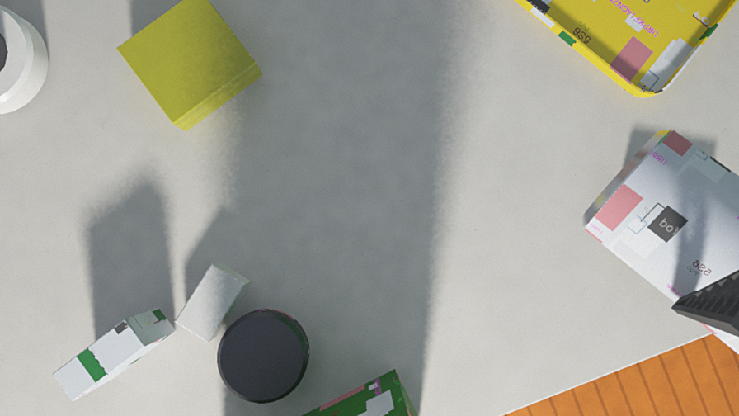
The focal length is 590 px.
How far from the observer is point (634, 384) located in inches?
48.89

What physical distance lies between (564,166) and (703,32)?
0.201m

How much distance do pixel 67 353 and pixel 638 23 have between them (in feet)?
2.180

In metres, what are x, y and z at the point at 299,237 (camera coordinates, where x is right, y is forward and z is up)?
(-0.070, 0.590, -0.029)

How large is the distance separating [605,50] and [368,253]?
12.59 inches

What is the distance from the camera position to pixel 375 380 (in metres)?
0.573

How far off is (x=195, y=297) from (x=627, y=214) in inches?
15.74

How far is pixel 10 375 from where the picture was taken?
576 mm

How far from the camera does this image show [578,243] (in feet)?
1.953

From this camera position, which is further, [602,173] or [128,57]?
[602,173]

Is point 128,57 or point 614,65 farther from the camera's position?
point 614,65

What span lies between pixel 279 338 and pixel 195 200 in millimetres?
163

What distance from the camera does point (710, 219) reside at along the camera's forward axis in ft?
0.864

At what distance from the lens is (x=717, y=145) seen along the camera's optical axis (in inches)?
23.76

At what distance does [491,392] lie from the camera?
58.5cm

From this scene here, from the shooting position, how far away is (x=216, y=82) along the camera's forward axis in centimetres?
55.3

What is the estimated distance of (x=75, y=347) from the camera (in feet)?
1.900

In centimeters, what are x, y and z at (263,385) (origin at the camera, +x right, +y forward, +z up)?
(-9.8, 54.7, -16.4)

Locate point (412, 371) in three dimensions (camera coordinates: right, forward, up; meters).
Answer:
(0.043, 0.585, -0.162)

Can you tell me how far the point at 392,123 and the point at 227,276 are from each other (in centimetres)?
22.1
